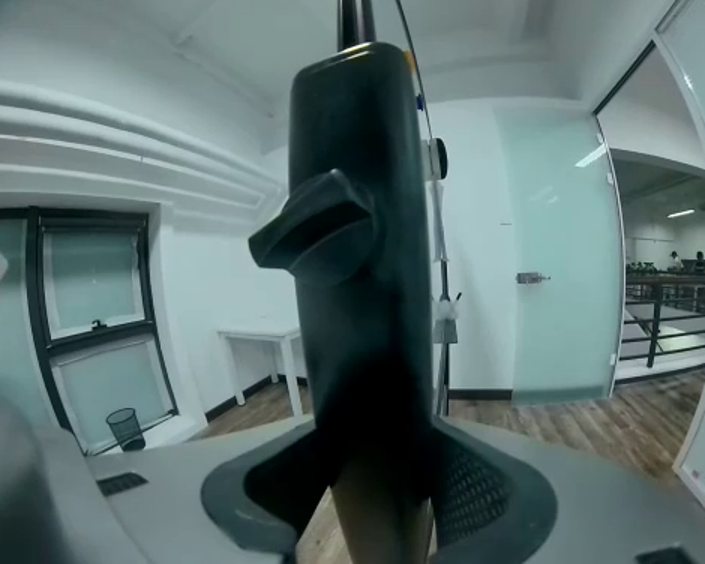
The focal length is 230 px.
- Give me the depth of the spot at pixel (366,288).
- 2.4 in.
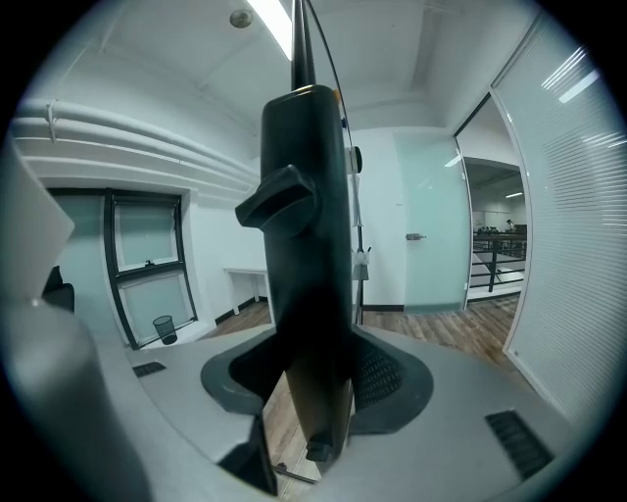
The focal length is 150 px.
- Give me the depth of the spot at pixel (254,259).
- 96.0 in.
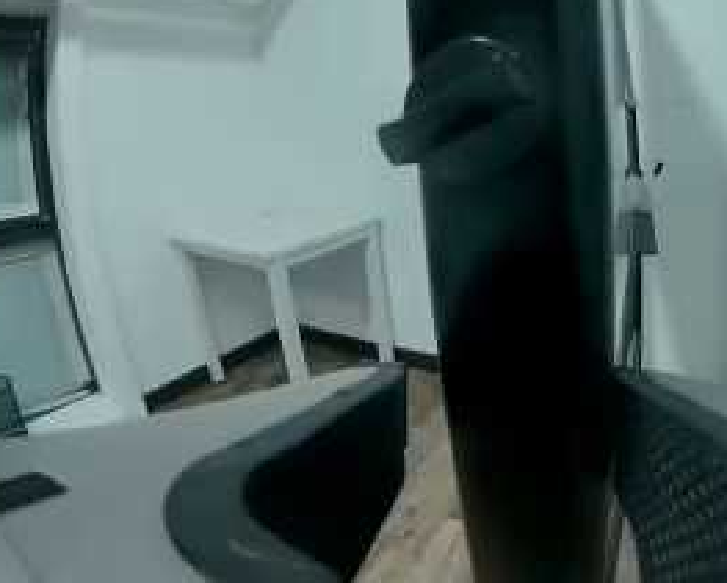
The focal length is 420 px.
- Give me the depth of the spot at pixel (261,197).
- 93.1 in.
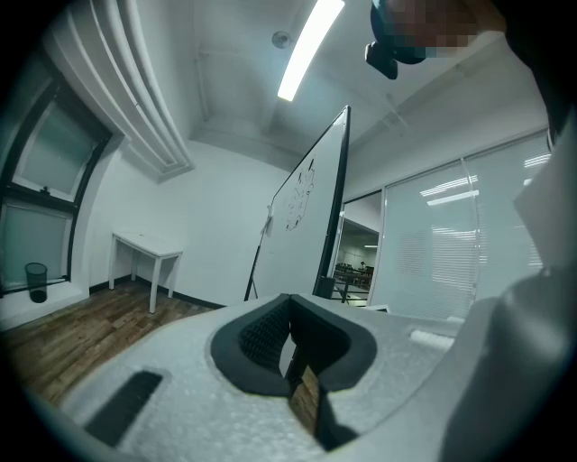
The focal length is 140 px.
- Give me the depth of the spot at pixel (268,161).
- 93.5 in.
